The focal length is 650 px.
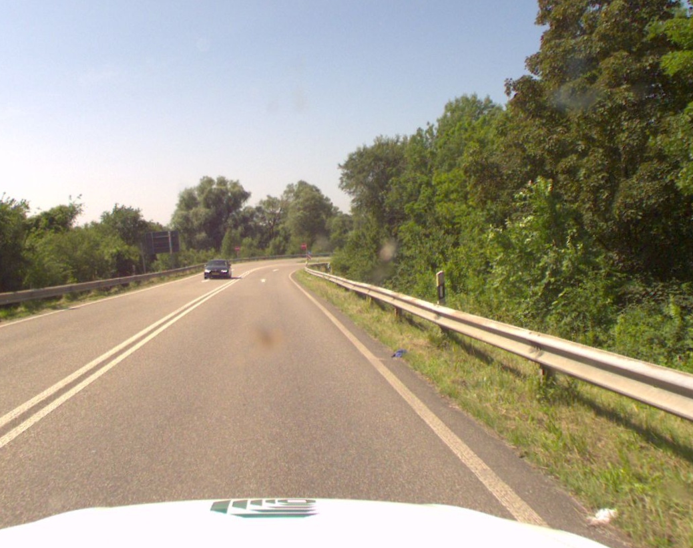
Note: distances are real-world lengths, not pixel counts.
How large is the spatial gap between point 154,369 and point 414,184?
55.1 meters

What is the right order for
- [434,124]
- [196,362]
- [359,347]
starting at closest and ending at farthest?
[196,362] < [359,347] < [434,124]

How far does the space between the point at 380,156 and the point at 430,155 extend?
1174 cm

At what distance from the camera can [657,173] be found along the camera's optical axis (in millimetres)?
19092

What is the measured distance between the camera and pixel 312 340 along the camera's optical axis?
11.9 metres

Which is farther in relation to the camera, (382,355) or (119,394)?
(382,355)

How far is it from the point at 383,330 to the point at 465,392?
18.5 feet

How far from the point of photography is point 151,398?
6.88m

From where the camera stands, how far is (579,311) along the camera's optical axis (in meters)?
15.2

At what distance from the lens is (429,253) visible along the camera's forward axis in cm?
3129

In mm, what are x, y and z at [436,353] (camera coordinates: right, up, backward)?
(1251, -1160, -9992)

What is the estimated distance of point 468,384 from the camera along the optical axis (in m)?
7.32

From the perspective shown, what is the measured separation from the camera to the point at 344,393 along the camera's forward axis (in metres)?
7.31

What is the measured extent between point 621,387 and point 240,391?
3.85 metres

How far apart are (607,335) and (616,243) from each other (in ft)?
40.5

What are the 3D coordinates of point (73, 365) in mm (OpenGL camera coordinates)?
(-3964, -1313, -8889)

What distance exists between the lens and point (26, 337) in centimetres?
1215

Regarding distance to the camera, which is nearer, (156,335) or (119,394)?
(119,394)

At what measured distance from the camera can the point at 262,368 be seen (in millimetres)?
8798

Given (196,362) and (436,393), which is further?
(196,362)

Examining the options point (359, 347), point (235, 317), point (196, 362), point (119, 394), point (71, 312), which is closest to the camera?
point (119, 394)

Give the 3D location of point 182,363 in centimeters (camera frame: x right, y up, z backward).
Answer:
(-242, -128, -917)

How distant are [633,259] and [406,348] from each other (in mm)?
13742
